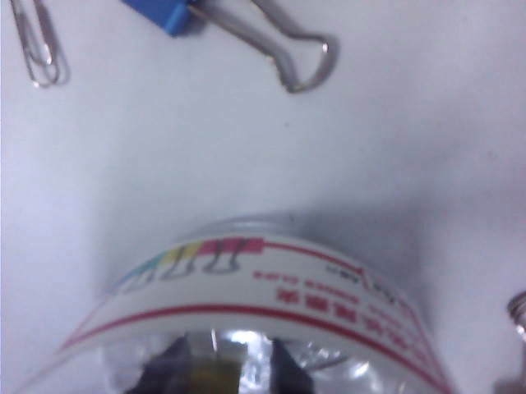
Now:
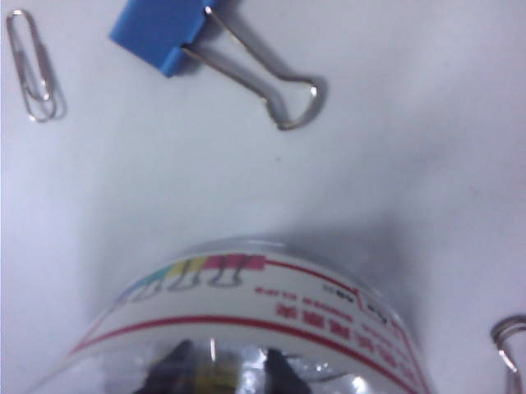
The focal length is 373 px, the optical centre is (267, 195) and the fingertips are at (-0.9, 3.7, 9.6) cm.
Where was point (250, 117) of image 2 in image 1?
[257, 80]
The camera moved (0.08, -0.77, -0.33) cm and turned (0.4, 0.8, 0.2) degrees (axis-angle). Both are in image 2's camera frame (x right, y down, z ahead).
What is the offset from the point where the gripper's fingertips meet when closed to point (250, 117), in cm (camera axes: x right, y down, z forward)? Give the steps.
Match in image 1: (257, 80)
Lens distortion: small
Without the rotation = (257, 80) rotated by (-0.4, -0.8, -0.2) degrees = (251, 83)
Parallax in y = 83 - 117 = -34 px
Pixels from centre = 83 - 195 = -112 px
Depth = (focal length * move down - pixels from centre * move ahead) / parallax = (373 * (-0.77) - (-112) * (-0.33)) / (-34) = (-287.21 - 36.96) / (-34) = -324.17 / (-34) = 9.5 cm
Right of the camera = (x - centre x) * depth / focal length = (250 - 267) * 9.5 / 373 = -0.4 cm
Down from the camera = (y - centre y) * depth / focal length = (117 - 195) * 9.5 / 373 = -2.0 cm
From the fingertips = (right, down, depth) - fingertips = (-0.4, -2.0, 9.5) - (-0.9, 3.7, 9.6) = (0.5, -5.7, -0.1) cm
Between the fingers? no
